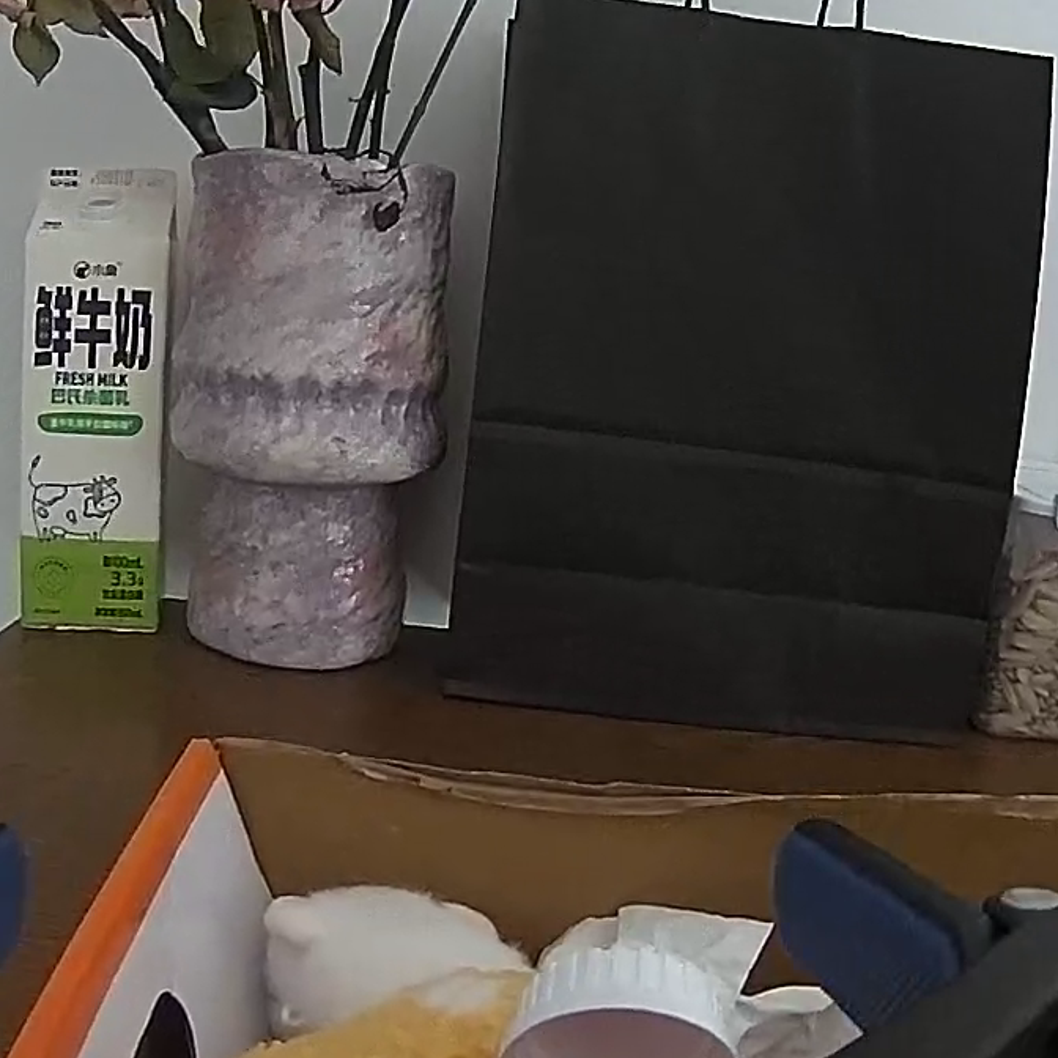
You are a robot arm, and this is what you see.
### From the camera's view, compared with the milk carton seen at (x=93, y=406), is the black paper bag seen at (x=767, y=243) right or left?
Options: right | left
right

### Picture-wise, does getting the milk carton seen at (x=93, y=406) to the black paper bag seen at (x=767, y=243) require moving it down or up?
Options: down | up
up

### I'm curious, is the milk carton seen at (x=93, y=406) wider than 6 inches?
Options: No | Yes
No

